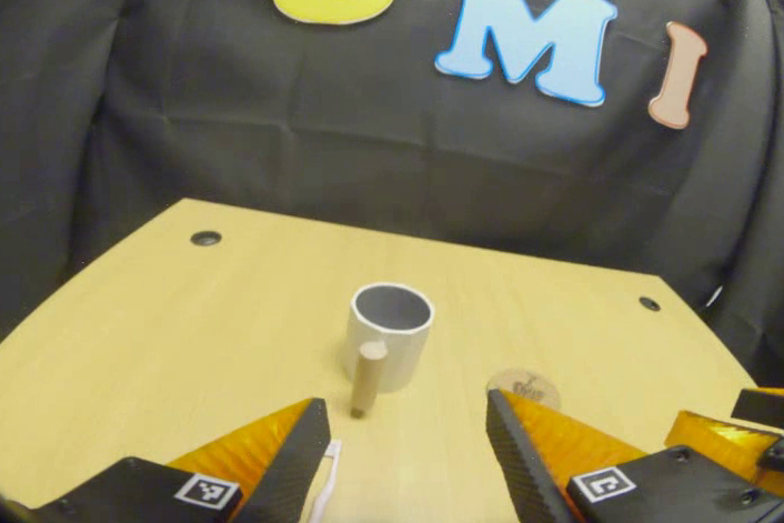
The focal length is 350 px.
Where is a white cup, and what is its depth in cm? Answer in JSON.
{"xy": [390, 311], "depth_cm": 40.1}
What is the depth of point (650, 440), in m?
0.278
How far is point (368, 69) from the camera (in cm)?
67.4
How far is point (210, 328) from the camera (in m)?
0.391
